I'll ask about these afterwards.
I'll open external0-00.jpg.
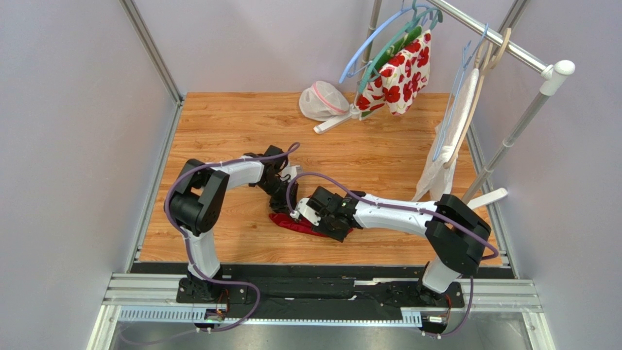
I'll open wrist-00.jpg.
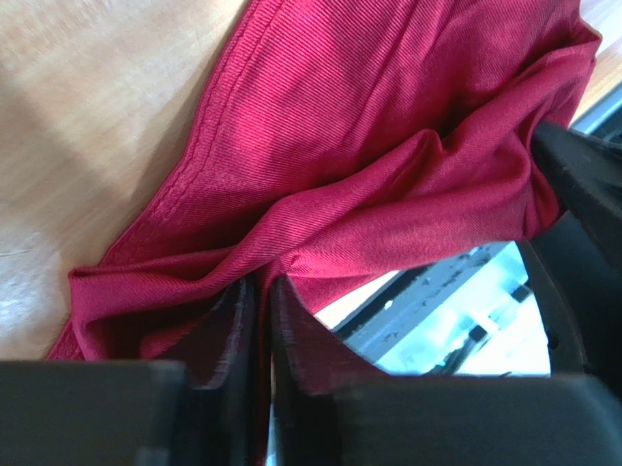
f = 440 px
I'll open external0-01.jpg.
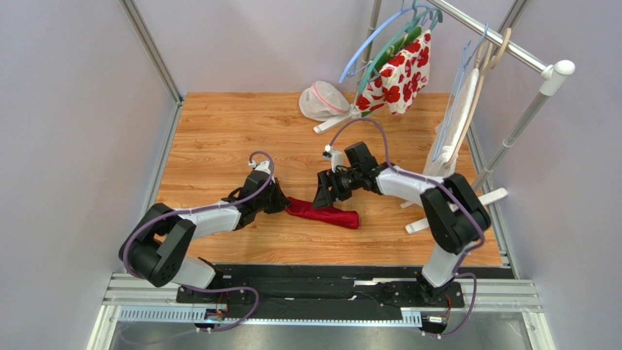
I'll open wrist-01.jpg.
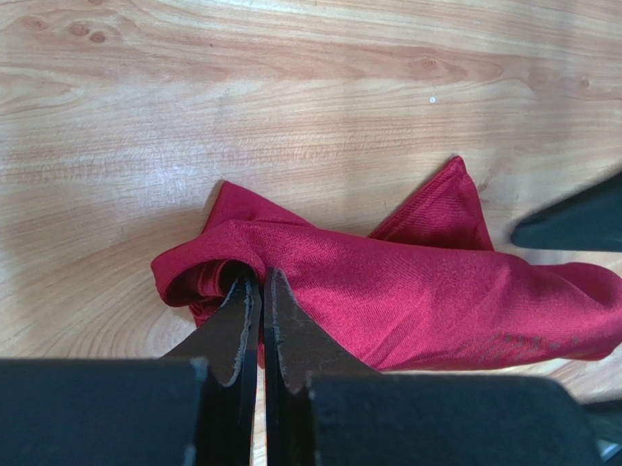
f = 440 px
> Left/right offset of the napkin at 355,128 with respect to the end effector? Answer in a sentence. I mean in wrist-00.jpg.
Laterally, the napkin at 355,128 lies away from the gripper tips by 0.027 m to the right.
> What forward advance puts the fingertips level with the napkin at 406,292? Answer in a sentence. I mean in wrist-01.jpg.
Ignoring sideways offset, the napkin at 406,292 is ahead of the fingertips along the tool axis by 0.007 m.
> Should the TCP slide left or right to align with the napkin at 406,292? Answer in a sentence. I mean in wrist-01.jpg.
To line up with the napkin at 406,292, the gripper must shift right.
